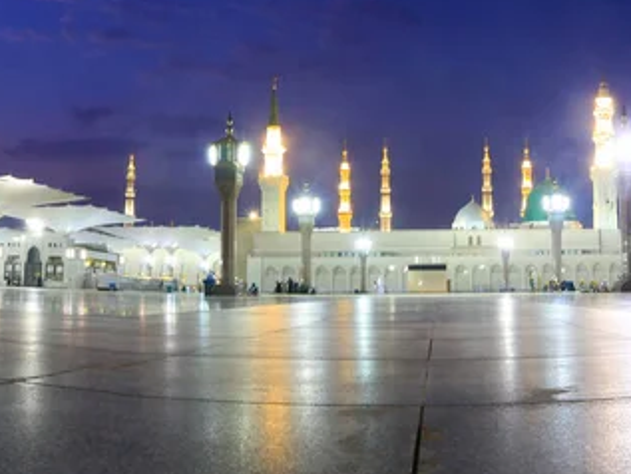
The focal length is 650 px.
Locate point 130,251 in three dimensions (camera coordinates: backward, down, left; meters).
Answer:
(-76.56, 1.79, 21.57)

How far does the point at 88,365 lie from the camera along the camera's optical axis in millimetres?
3717

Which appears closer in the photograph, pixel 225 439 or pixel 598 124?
pixel 225 439

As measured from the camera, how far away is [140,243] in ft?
238

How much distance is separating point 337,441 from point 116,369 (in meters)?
2.01

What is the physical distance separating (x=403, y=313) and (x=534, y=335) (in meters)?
5.19

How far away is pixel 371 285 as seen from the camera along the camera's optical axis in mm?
58073

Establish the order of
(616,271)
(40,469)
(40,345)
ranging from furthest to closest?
(616,271) → (40,345) → (40,469)

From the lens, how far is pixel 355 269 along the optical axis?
5790 cm

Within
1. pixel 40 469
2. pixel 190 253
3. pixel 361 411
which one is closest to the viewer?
pixel 40 469

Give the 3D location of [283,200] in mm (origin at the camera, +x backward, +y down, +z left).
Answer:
(-68747, -3830, 3322)

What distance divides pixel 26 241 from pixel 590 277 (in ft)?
170

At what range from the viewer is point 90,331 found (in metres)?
6.29

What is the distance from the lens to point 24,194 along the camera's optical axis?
56.9 m

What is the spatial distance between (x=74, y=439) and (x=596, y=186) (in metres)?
68.7

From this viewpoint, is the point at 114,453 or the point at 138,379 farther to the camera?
the point at 138,379

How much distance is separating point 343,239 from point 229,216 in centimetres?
3482

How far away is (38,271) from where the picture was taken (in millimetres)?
58296

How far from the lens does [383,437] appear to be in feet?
6.43

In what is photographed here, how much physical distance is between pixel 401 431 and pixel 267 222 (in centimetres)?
6485

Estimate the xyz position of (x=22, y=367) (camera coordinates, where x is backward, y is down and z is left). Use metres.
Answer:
(-3.58, 0.71, 1.60)

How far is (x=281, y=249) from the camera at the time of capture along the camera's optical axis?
6142cm

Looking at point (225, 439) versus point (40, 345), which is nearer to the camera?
point (225, 439)
